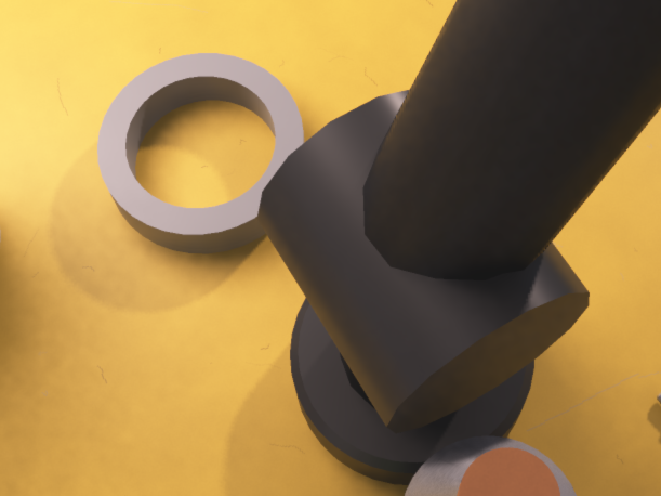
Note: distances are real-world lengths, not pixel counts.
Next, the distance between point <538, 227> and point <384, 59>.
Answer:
28.5 cm
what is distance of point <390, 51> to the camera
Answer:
59.2 cm
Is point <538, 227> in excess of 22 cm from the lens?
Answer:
Yes
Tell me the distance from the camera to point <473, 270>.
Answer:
34.0 cm
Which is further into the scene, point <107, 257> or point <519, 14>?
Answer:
Point <107, 257>
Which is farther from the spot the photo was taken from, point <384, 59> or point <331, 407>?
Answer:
Point <384, 59>
